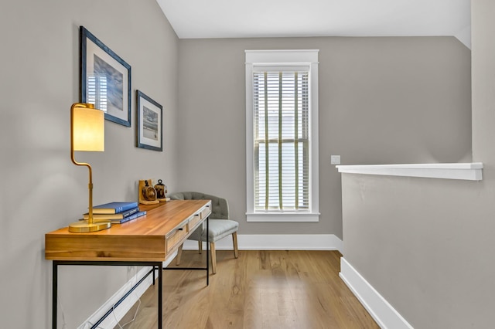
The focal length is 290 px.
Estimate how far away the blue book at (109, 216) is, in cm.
150.5
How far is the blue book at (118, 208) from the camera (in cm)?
152.3
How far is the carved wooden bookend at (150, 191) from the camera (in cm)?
237.7
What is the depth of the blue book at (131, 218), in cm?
160.3
